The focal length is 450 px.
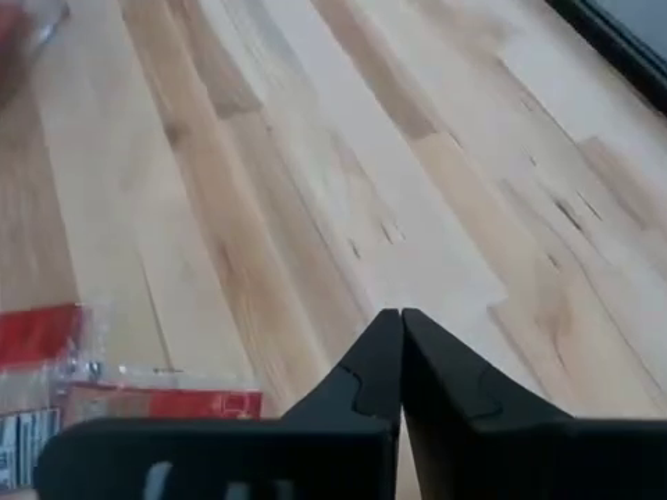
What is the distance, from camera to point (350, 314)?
0.975ft

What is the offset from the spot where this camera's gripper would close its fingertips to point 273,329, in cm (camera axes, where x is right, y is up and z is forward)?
(-5.4, -3.2, 18.4)

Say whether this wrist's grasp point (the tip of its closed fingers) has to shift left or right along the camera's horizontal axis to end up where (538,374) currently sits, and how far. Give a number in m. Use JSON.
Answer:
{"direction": "right", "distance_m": 0.114}

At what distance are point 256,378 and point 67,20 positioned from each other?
0.396 meters

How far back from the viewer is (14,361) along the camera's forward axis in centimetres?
27.2

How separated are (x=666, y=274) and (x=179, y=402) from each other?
341 mm

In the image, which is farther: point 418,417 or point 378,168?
point 378,168

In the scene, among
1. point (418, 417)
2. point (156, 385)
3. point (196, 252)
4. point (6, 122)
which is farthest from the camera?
point (6, 122)

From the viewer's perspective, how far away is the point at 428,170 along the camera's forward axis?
354mm

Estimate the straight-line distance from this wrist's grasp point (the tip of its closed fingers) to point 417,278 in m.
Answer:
0.205

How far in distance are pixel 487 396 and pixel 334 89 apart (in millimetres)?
371

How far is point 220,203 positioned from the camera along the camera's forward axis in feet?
1.112

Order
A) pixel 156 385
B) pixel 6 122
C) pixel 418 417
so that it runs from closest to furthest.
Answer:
pixel 418 417 → pixel 156 385 → pixel 6 122

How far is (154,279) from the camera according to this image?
309 millimetres

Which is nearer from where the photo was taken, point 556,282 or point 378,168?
point 556,282

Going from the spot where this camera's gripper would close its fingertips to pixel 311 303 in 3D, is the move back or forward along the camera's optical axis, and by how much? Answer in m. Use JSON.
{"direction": "forward", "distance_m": 0.193}

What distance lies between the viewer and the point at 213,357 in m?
0.284

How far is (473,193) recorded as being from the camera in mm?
343

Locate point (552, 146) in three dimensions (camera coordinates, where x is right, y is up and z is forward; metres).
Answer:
(0.182, 0.086, 0.366)

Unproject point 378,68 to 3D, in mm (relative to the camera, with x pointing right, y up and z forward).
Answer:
(41, 165, 408)

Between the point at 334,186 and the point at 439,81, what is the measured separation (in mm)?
151

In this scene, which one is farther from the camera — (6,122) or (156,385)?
(6,122)

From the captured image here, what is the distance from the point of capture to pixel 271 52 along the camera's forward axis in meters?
0.418

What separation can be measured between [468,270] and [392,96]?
17.4 cm

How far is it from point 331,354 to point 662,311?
0.750ft

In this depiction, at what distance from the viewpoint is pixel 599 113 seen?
384 mm

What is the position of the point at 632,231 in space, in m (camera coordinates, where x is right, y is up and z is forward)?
(0.226, 0.014, 0.327)
